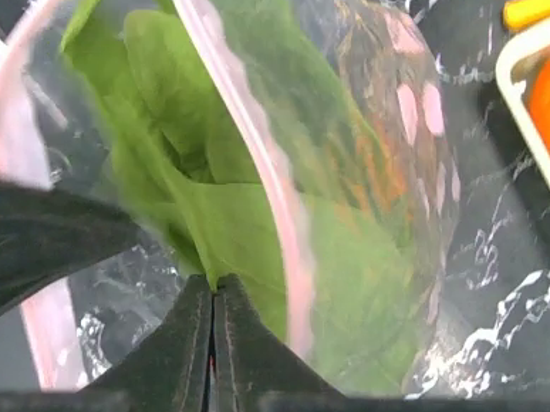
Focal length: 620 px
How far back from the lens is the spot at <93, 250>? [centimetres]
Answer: 17.5 centimetres
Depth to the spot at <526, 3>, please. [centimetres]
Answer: 39.5 centimetres
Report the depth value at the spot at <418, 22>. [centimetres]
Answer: 42.7 centimetres
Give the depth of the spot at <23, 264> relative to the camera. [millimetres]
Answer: 166 millimetres
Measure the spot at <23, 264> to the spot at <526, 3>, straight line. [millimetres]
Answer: 351 millimetres
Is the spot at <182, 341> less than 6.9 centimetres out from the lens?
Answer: No
